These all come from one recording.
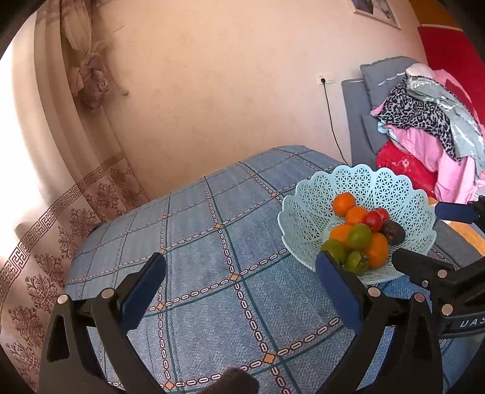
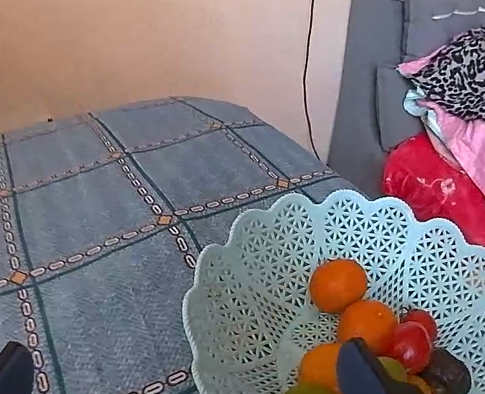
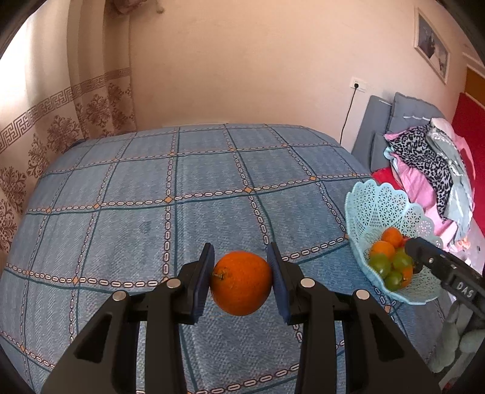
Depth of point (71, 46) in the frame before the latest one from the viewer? Roughly 0.992 meters
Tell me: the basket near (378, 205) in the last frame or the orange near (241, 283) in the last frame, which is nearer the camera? The orange
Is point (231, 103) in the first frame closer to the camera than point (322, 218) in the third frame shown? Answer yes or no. No
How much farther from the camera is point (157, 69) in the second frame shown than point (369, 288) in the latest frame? 0.985 meters
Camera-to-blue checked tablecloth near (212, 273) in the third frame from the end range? Roughly 0.265 meters
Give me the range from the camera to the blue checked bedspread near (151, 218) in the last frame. Roughly 0.241 meters
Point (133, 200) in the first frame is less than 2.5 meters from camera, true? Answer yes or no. Yes
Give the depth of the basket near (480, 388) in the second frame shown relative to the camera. Roughly 0.192 meters
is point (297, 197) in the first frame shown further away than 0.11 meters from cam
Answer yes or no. Yes
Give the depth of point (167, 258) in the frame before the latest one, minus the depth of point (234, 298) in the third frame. 0.204 meters
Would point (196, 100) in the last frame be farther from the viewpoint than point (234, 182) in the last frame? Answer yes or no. Yes
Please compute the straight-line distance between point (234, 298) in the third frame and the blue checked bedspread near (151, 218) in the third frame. Roughly 0.198 meters
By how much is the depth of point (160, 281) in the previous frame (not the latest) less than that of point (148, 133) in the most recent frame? 0.156 meters
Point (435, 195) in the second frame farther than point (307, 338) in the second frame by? Roughly 1.019 meters
